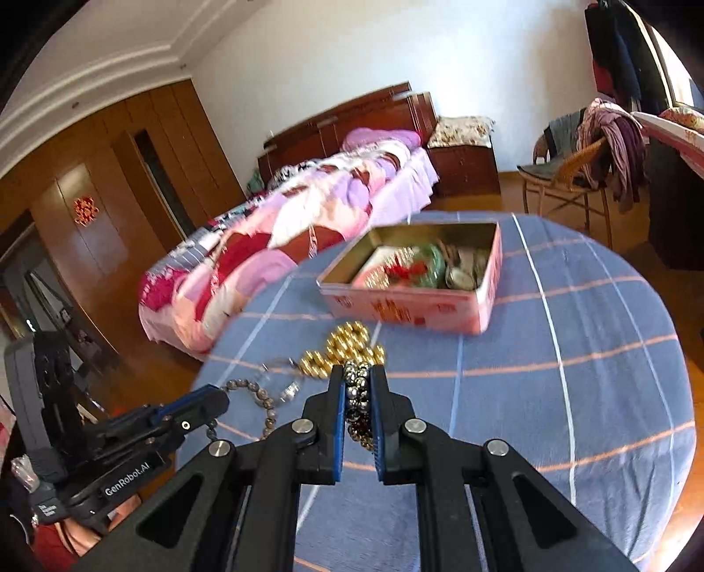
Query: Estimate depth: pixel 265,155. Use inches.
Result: Maybe 103.9 inches.
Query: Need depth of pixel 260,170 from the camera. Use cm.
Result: Maybe 275.6 centimeters.
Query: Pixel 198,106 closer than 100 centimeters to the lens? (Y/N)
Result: N.
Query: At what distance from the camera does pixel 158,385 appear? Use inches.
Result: About 59.1 inches.
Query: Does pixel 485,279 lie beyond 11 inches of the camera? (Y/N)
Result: N.
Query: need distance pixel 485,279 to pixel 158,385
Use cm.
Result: My estimate is 208.4 centimeters.
